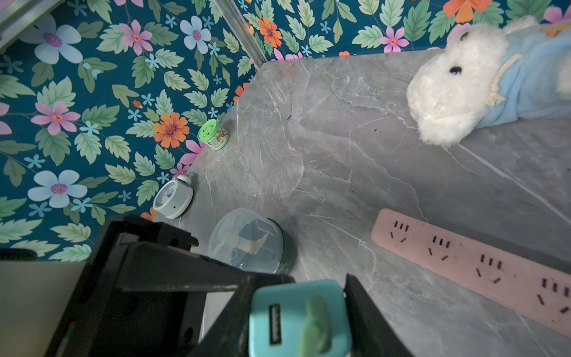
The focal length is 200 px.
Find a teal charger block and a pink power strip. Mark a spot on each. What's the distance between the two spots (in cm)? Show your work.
Teal charger block: at (278, 315), depth ≈ 7.2 cm
Pink power strip: at (479, 262), depth ≈ 20.0 cm
Gap across the image ≈ 19.4 cm
Depth gap = 20.0 − 7.2 = 12.8 cm
Total distance = √(gap across the image² + depth gap²) = √(19.4² + 12.8²) = 23.2 cm
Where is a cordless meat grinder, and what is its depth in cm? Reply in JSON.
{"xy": [250, 244], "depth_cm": 24.2}
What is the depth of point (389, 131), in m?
0.349
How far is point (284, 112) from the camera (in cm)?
51.3
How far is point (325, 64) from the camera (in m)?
0.530
